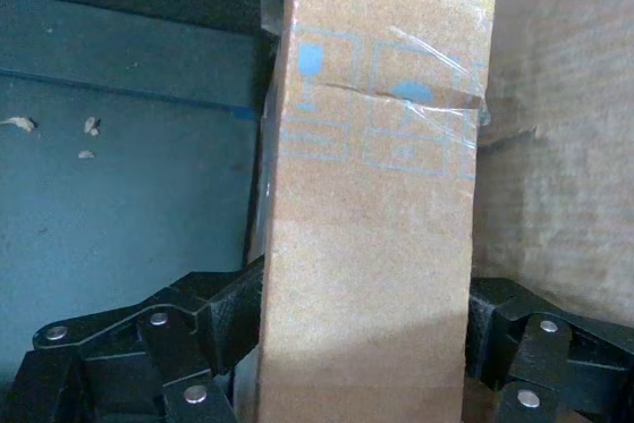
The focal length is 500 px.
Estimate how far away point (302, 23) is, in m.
0.117
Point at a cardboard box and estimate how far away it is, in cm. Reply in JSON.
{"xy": [383, 53], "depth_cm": 12.0}
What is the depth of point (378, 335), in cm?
11.8
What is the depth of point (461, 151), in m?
0.124
